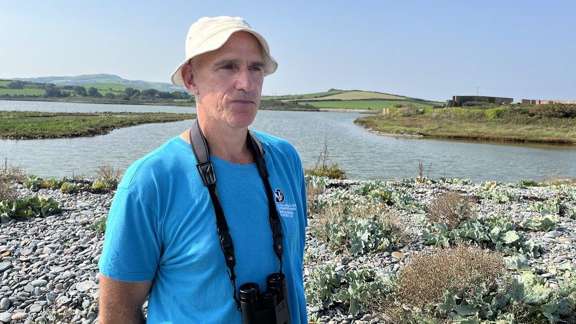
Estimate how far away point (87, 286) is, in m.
4.910
